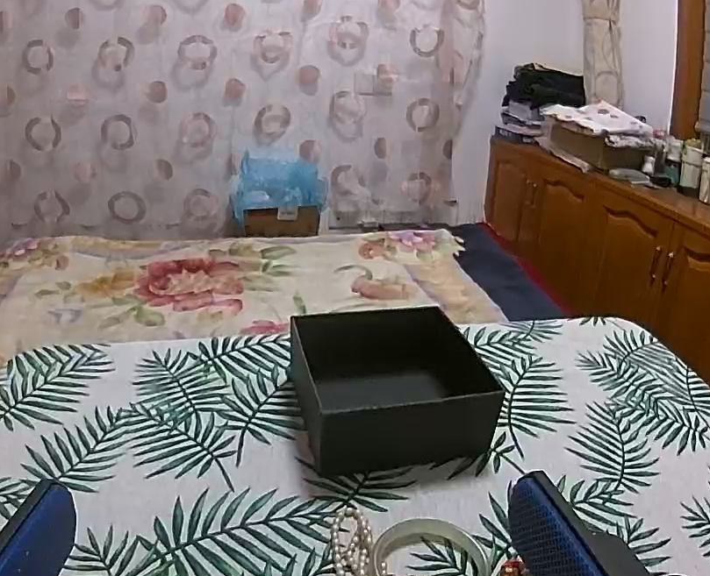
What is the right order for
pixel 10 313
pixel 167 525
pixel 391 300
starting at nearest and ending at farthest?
1. pixel 167 525
2. pixel 10 313
3. pixel 391 300

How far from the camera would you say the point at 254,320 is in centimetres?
112.4

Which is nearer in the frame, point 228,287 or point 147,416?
point 147,416

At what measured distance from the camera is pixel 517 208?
88.83 inches

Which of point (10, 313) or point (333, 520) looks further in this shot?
point (10, 313)

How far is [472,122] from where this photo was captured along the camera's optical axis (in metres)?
2.35

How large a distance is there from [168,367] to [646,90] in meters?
2.21

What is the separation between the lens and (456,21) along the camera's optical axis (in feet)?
6.97

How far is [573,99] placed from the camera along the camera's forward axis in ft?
6.91

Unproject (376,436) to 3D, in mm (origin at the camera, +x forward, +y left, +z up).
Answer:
(335, -15, -94)

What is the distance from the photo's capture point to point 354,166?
2.28 meters

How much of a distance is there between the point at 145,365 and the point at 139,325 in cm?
67.4

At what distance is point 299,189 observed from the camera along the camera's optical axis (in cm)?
218.2

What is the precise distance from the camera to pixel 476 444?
1.193 feet

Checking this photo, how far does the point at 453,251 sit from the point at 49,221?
5.357 feet

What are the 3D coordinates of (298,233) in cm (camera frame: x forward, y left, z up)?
(206.8, 21.4, 21.0)

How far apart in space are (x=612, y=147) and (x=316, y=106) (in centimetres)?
118.2

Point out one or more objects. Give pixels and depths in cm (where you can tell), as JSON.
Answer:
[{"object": "empty black box", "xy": [396, 387], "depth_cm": 43.9}, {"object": "floral cover", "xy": [225, 281], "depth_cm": 129.1}, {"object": "pale jade bangle", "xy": [422, 553]}]
